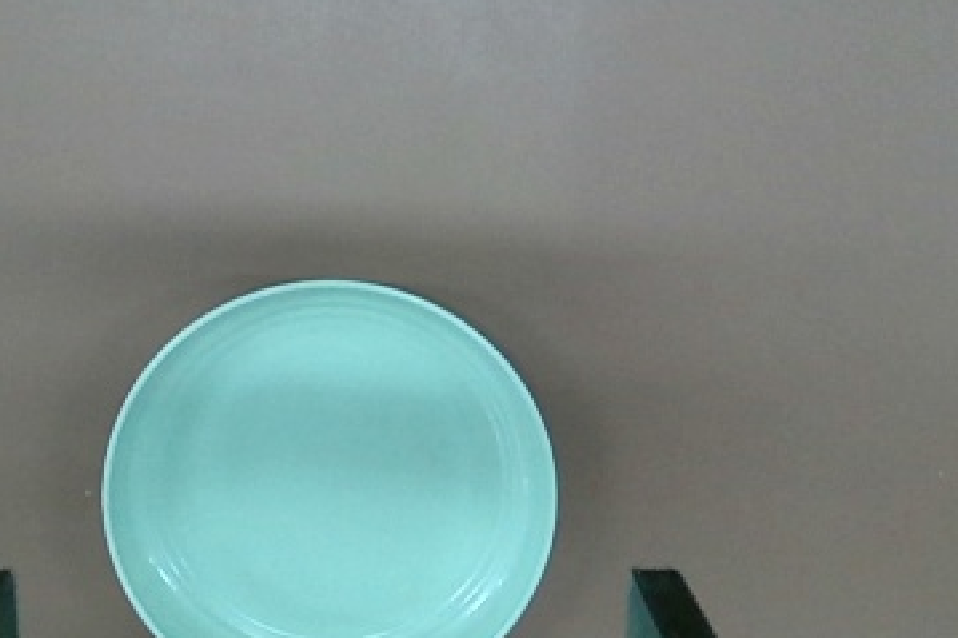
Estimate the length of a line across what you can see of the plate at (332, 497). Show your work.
True size ≈ 19.7 cm
Edge pixels: (104, 519), (553, 474)
Size in the image = √((553 − 104)² + (519 − 474)²) = 451 px
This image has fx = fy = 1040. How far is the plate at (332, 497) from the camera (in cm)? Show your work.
Distance = focal length × true size ÷ size in the image = 1040 × 19.7 ÷ 451 = 45.4 cm
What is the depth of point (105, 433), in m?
0.472
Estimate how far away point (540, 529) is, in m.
0.455
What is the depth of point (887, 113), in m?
0.460
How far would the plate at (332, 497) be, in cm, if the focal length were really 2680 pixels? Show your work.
Distance = focal length × true size ÷ size in the image = 2680 × 19.7 ÷ 451 = 117.1 cm
